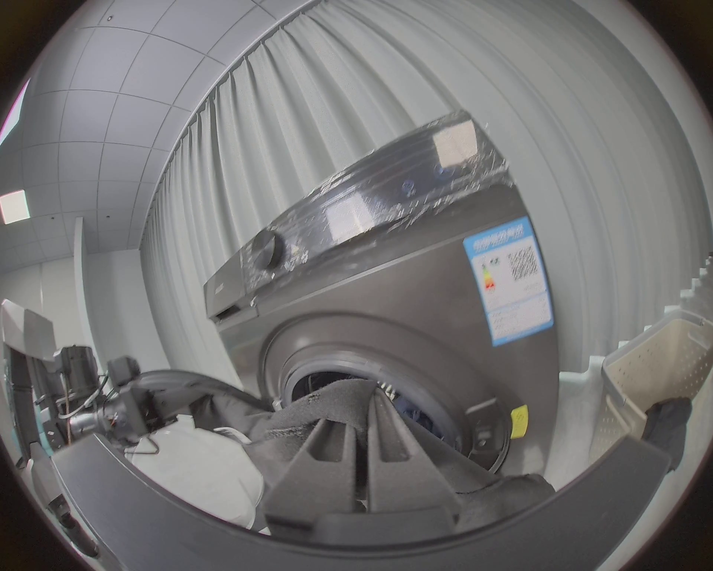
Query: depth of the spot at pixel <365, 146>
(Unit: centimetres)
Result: 70.5 cm.
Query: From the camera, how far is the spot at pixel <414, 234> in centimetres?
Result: 17.9 cm.
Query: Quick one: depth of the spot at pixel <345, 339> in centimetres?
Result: 25.0 cm.
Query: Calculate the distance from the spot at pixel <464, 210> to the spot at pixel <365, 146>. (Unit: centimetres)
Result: 75.3 cm.
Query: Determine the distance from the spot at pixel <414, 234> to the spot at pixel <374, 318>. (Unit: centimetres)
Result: 10.2 cm.
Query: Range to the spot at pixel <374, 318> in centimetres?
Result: 21.9 cm.
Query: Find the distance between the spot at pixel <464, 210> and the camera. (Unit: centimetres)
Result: 15.6 cm.
